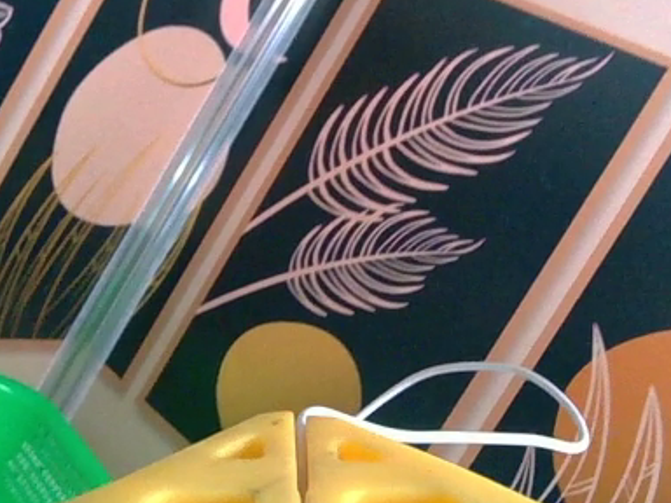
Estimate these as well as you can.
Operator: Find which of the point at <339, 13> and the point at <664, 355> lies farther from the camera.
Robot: It's the point at <339, 13>.
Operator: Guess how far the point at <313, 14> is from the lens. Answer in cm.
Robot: 81.3 centimetres from the camera.
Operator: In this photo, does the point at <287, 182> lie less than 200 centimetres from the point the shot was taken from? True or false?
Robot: true
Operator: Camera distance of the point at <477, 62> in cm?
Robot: Looks like 73.4 centimetres.
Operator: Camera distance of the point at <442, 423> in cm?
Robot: The depth is 71.8 centimetres.
